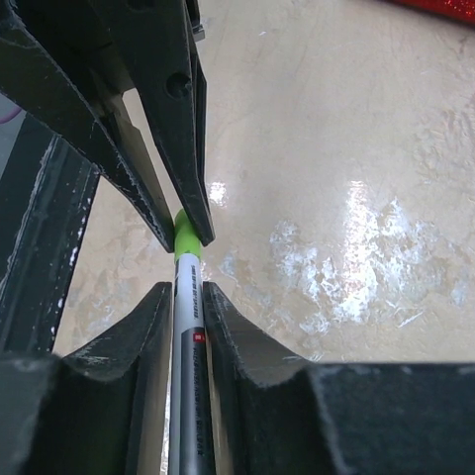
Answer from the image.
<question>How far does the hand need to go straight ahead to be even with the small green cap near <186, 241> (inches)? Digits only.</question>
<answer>1.0</answer>
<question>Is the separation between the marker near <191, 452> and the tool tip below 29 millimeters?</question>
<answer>No</answer>
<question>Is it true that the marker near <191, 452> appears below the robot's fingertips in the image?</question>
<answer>Yes</answer>
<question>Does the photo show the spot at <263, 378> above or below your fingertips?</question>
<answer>Below</answer>
